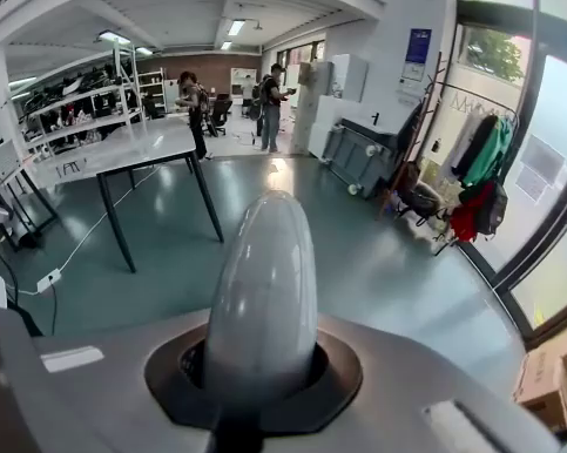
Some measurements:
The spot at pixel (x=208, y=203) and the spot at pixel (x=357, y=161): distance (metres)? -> The Euclidean distance from the spot at pixel (x=208, y=203) to the spot at pixel (x=357, y=161) measures 1.98 m.
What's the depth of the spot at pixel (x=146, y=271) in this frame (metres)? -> The camera is separated from the spot at pixel (x=146, y=271) by 1.01 m.
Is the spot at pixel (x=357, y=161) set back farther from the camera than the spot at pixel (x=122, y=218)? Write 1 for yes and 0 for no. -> 1
